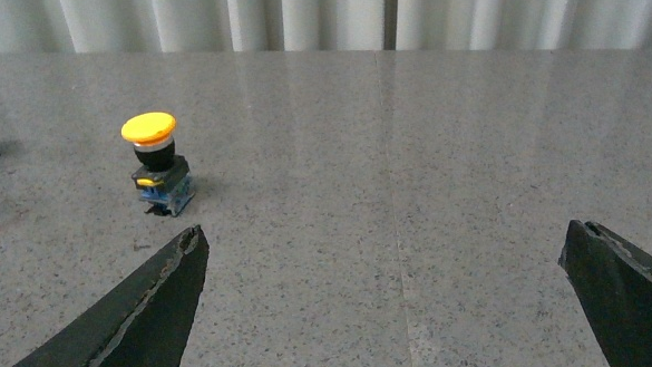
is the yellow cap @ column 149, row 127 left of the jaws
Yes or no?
yes
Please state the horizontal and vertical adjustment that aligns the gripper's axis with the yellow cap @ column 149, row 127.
Shift 147 mm to the left and 87 mm down.
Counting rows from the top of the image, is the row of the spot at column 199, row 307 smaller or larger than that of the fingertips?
The row number is larger for the spot at column 199, row 307.
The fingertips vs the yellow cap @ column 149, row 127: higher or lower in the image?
The fingertips are lower in the image.
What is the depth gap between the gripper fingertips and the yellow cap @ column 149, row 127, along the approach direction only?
About 210 mm, forward only.
